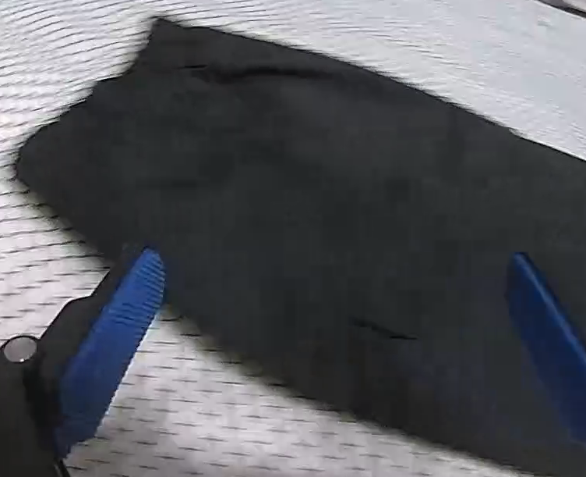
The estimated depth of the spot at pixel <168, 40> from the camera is 36 centimetres.
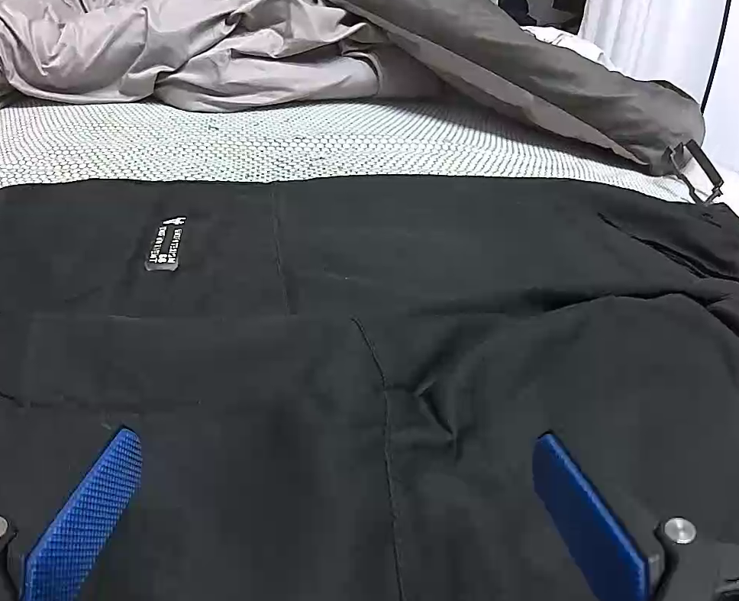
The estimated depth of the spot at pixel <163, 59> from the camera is 57 centimetres.
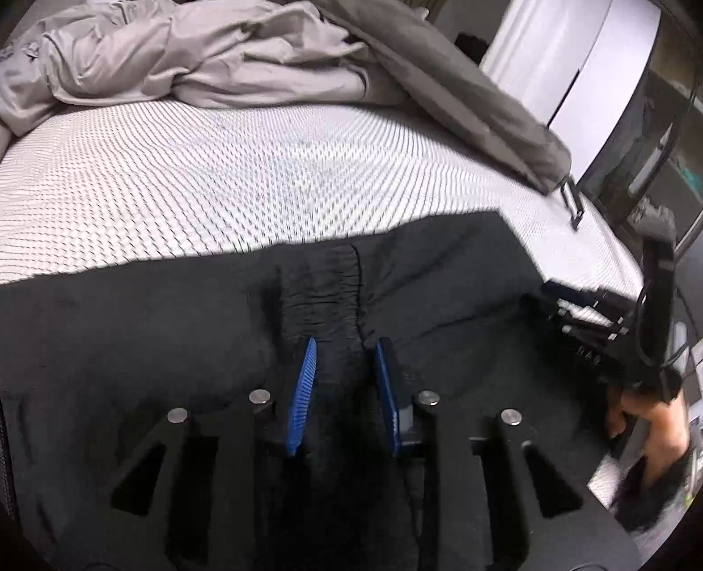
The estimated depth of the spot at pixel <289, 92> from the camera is 39 centimetres.
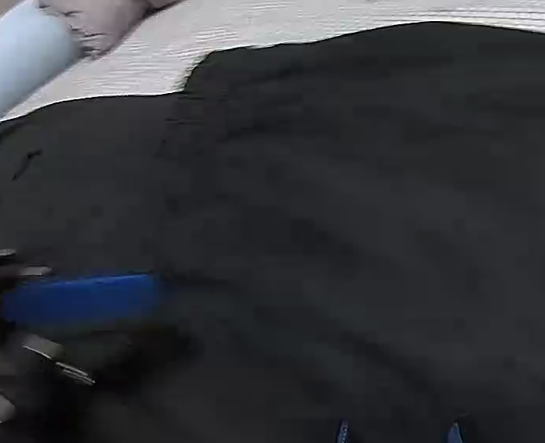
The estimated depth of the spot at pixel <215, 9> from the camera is 66 centimetres.
